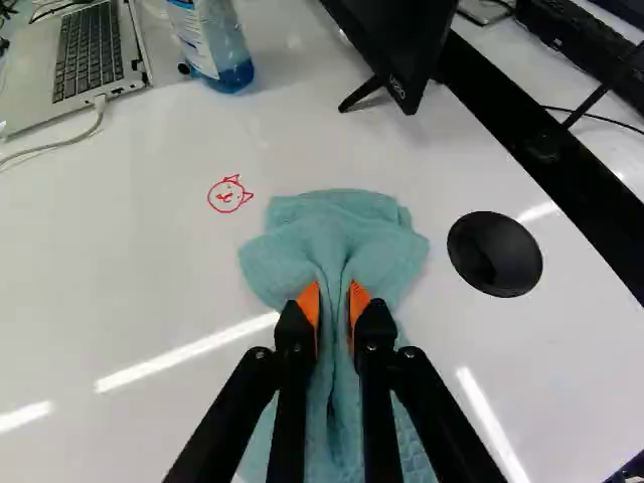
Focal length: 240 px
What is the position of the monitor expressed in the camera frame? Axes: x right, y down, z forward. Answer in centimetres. (6.3, -19.4, 22.5)
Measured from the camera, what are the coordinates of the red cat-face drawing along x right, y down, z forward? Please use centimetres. (-11.2, -6.2, 26.4)
